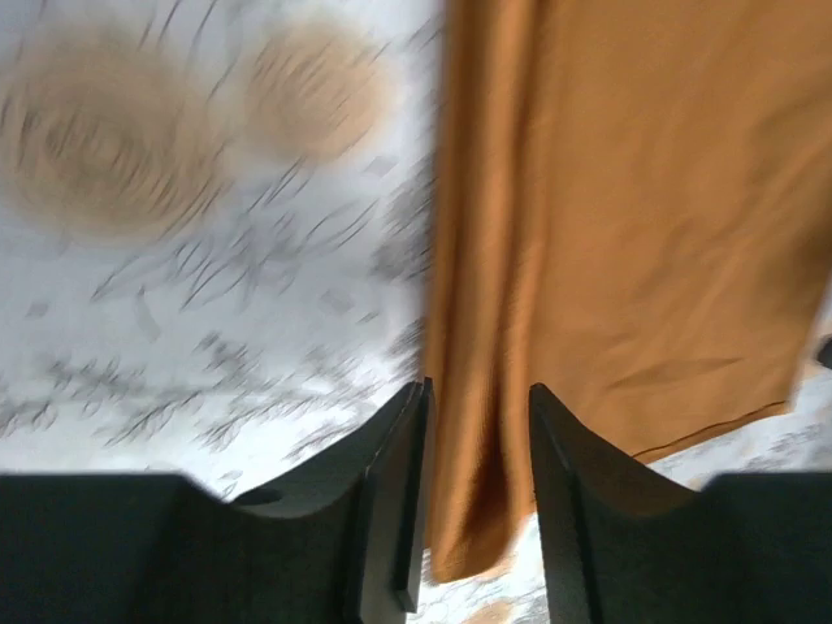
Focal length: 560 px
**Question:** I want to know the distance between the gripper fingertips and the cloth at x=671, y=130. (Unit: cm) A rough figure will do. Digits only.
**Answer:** 11

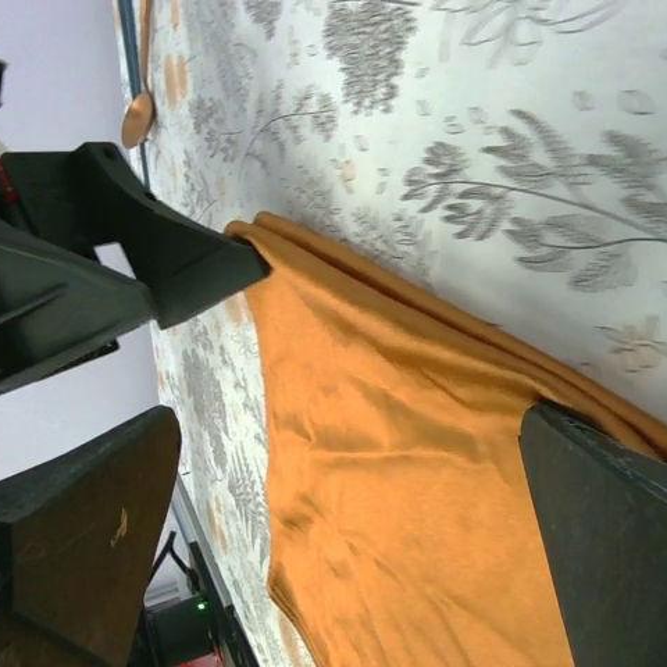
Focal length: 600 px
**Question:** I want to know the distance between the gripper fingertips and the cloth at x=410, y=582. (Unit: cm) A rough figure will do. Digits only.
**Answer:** 11

